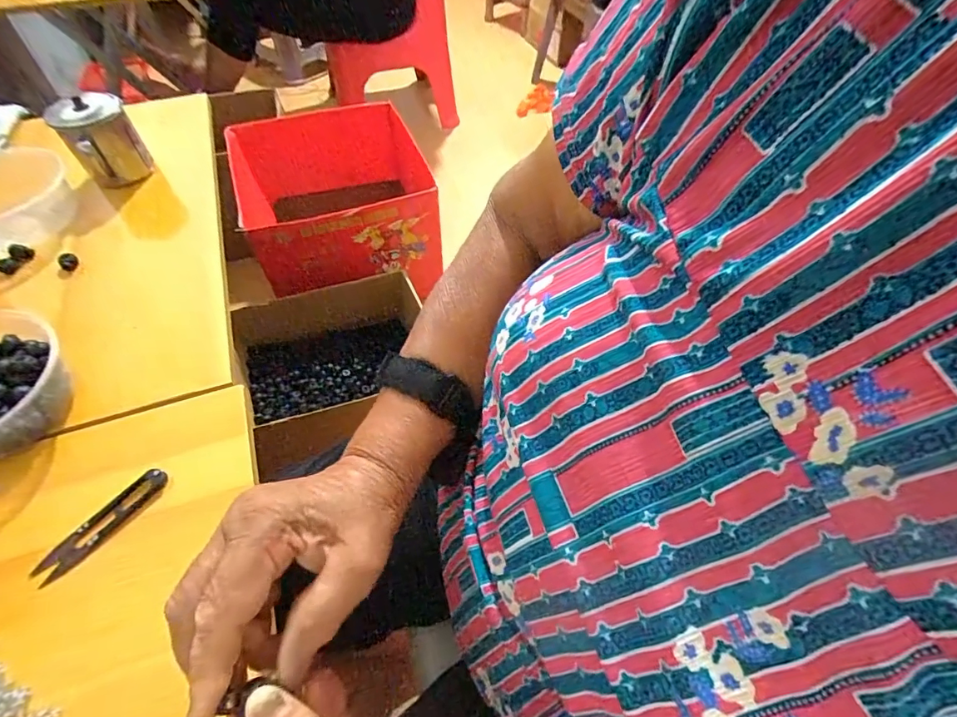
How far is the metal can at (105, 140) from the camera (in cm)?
57.9
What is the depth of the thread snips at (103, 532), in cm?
36.3
